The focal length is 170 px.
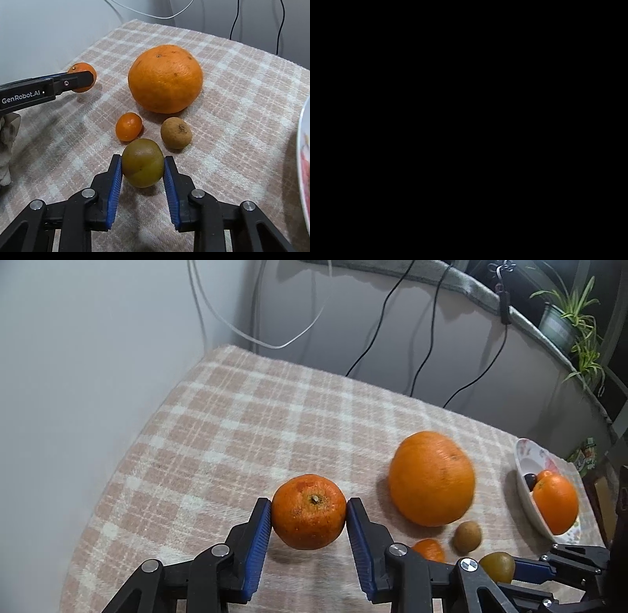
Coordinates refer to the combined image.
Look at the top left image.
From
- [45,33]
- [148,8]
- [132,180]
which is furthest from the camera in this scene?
[148,8]

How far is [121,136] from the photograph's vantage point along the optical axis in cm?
16.0

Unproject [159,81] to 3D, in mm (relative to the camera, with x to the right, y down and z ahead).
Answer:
(4, -37, 139)

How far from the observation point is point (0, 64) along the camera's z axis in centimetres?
19.3

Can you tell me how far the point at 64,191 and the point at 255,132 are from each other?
0.189 metres

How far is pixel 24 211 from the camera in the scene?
0.179 ft

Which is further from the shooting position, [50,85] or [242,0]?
[242,0]

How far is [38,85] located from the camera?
0.111 m

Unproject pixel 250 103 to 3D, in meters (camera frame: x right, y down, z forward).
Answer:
(0.100, -0.021, 0.161)

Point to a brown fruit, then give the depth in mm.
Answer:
(175,132), 138 mm

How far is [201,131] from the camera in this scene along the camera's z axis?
6.19 inches

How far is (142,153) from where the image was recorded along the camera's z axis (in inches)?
4.36

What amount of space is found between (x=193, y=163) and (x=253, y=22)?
0.392 metres

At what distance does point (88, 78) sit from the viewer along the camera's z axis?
0.174 m

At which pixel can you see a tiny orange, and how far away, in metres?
(128,126), 0.158 metres

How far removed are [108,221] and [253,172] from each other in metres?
0.117

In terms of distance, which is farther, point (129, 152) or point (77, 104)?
point (77, 104)

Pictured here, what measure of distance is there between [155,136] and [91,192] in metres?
0.097

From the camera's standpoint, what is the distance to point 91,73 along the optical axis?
0.176 metres
